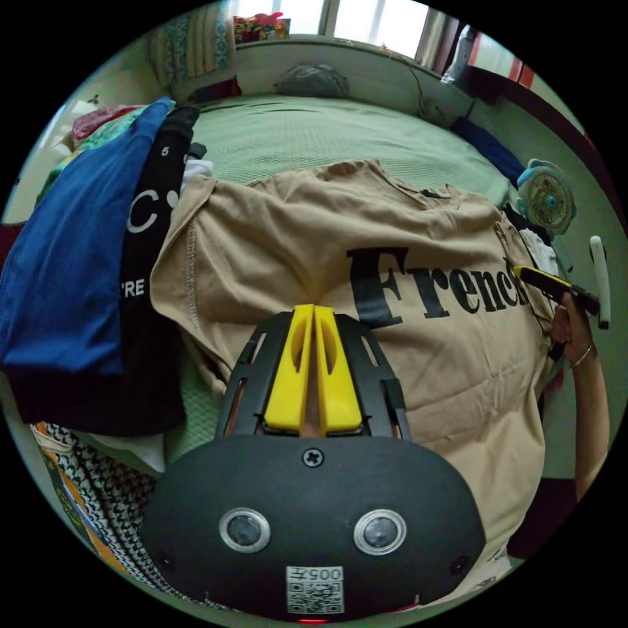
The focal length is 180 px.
> In this image, which is closer: point <372, 181> or point <432, 257>?
point <432, 257>
> distance from camera to point <392, 350> in m? Number only.
0.16
> Estimate the real-world distance between point <433, 445> and point <372, 181>. [m] Number only.
0.33
> Of point <433, 445> and point <354, 184>, which lies nearer to the camera?
point <433, 445>
> Depth of point <248, 320> from the viewer in m? Number only.
0.16
